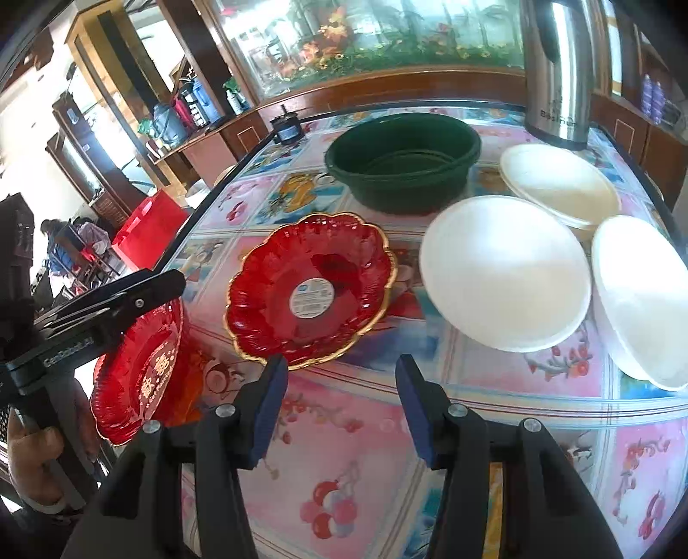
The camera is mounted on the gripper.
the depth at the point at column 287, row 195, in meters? about 0.368 m
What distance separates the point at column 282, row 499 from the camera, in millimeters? about 147 mm
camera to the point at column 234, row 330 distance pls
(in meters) about 0.221 m
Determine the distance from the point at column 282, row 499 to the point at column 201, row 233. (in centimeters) about 40.8 cm
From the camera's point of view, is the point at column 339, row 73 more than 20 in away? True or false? true
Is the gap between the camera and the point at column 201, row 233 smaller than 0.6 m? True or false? true
